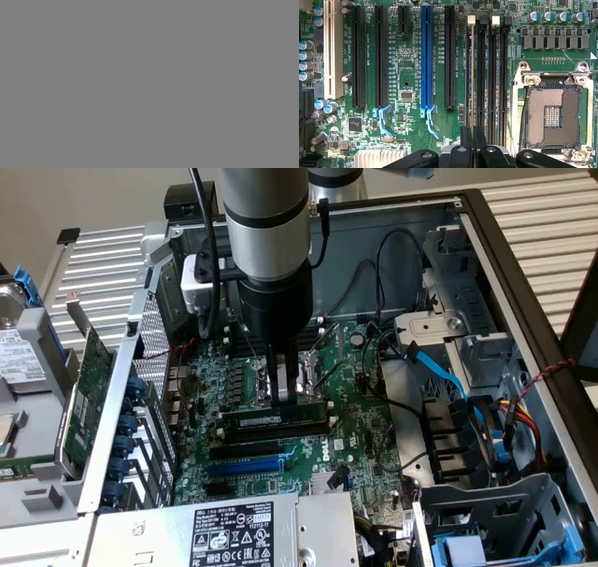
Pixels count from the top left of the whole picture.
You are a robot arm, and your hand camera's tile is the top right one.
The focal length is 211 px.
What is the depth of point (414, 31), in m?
0.192
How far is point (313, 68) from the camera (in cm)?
18.9
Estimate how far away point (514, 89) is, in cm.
19.4
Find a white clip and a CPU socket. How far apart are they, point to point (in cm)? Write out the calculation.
White clip: pixel (471, 19), depth ≈ 17.4 cm
CPU socket: pixel (550, 116), depth ≈ 19.4 cm
Difference across the image ≈ 11.4 cm
Depth difference = 19.4 - 17.4 = 2.0 cm
Straight-line distance = √(difference across the image² + depth difference²) = √(11.4² + 2.0²) = 11.6 cm
